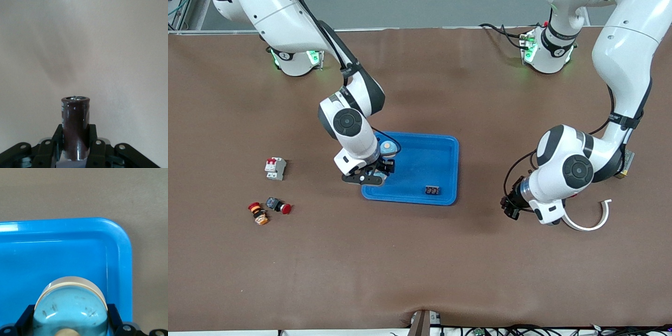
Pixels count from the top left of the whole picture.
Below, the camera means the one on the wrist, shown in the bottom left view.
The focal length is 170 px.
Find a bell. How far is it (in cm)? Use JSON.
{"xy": [70, 312], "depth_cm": 11.3}
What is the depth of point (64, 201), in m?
0.205
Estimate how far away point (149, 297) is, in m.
0.214
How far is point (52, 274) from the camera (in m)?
0.213
